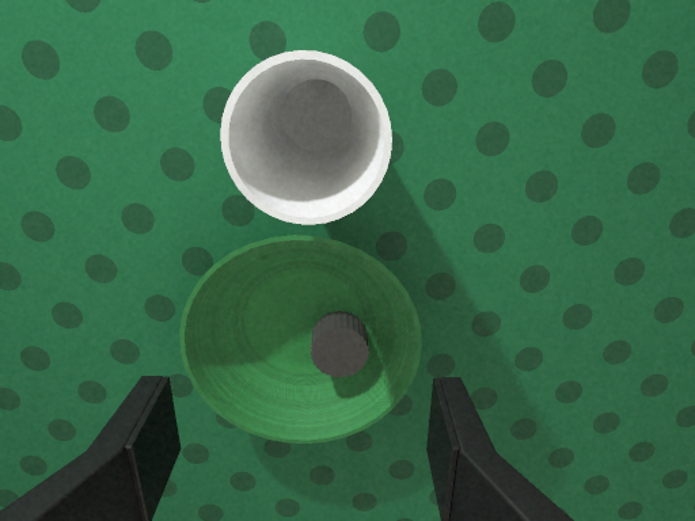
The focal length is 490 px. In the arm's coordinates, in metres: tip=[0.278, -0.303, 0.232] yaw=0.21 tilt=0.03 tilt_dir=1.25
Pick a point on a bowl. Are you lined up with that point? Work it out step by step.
Bowl: pixel (272, 335)
Where the gripper would land: (322, 204)
Offset right in the image ~ -0.036 m
Offset up in the image ~ -0.093 m
Image right, in the arm's axes = (cos(yaw), sin(yaw)) = (cos(0.21), sin(0.21)) = (0.978, 0.208)
Image up, in the arm's axes = (-sin(yaw), cos(yaw)) = (-0.208, 0.978)
Move = offset right * image right + offset up * image up = -0.036 * (0.978, 0.208) + (-0.093) * (-0.208, 0.978) = (-0.016, -0.098) m
New position = tip + move = (0.278, -0.303) + (-0.016, -0.098) = (0.262, -0.401) m
Distance to move = sqrt((-0.016)**2 + (-0.098)**2) = 0.099 m
Lined up (within 0.02 m)? 0.099 >= 0.02, so no
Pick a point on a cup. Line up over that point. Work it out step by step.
Cup: pixel (306, 137)
Where the gripper would land: (322, 204)
Offset right in the image ~ -0.010 m
Offset up in the image ~ 0.041 m
Image right, in the arm's axes = (cos(yaw), sin(yaw)) = (cos(0.21), sin(0.21)) = (0.978, 0.208)
Image up, in the arm's axes = (-sin(yaw), cos(yaw)) = (-0.208, 0.978)
Move = offset right * image right + offset up * image up = -0.010 * (0.978, 0.208) + 0.041 * (-0.208, 0.978) = (-0.018, 0.038) m
New position = tip + move = (0.278, -0.303) + (-0.018, 0.038) = (0.260, -0.265) m
Distance to move = sqrt((-0.018)**2 + 0.038**2) = 0.042 m
Lined up before moving (within 0.02 m)? 0.042 >= 0.02, so no
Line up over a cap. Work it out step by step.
Cap: pixel (340, 343)
Where the gripper would land: (322, 204)
Offset right in the image ~ 0.010 m
Offset up in the image ~ -0.084 m
Image right, in the arm's axes = (cos(yaw), sin(yaw)) = (cos(0.21), sin(0.21)) = (0.978, 0.208)
Image up, in the arm's axes = (-sin(yaw), cos(yaw)) = (-0.208, 0.978)
Move = offset right * image right + offset up * image up = 0.010 * (0.978, 0.208) + (-0.084) * (-0.208, 0.978) = (0.027, -0.080) m
New position = tip + move = (0.278, -0.303) + (0.027, -0.080) = (0.305, -0.383) m
Distance to move = sqrt(0.027**2 + (-0.080)**2) = 0.084 m
Lined up before moving (within 0.02 m)? 0.084 >= 0.02, so no
